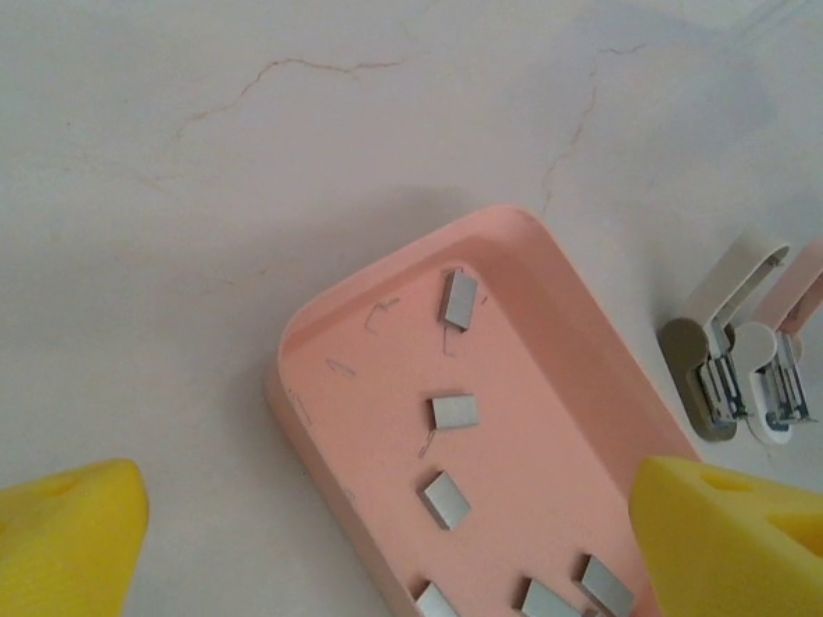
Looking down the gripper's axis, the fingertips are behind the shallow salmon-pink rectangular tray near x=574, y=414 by 5.1 inches.
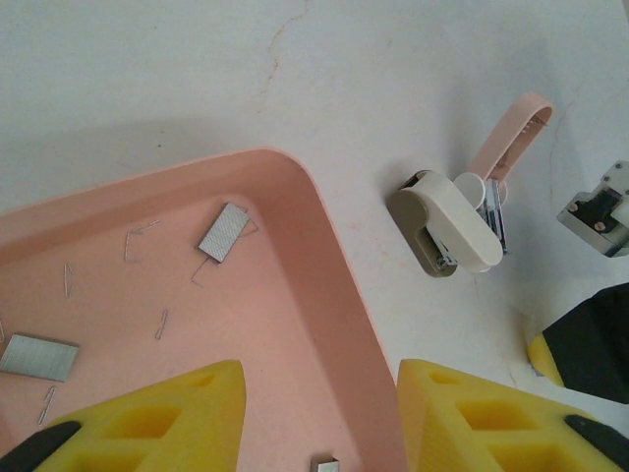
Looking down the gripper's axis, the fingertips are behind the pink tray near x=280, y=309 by 3.2 inches.
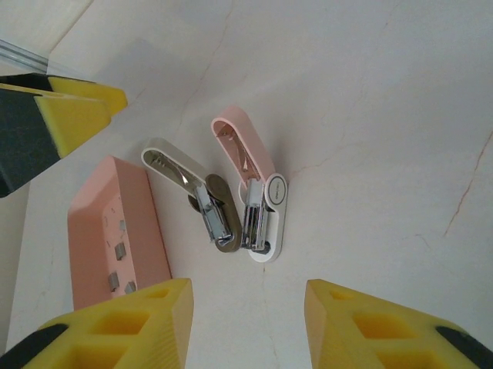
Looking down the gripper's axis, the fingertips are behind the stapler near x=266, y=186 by 4.7 inches.
